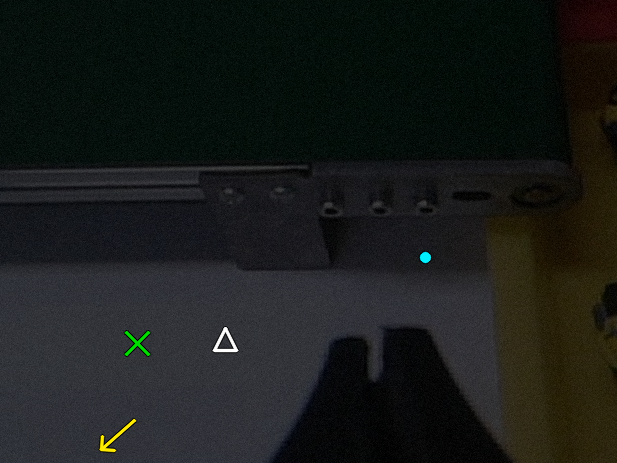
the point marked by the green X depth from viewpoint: 353 millimeters
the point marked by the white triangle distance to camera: 350 millimeters
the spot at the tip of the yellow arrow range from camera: 340 millimeters
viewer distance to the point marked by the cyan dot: 356 millimeters
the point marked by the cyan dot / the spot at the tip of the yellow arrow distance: 127 millimeters
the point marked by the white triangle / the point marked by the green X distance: 31 millimeters
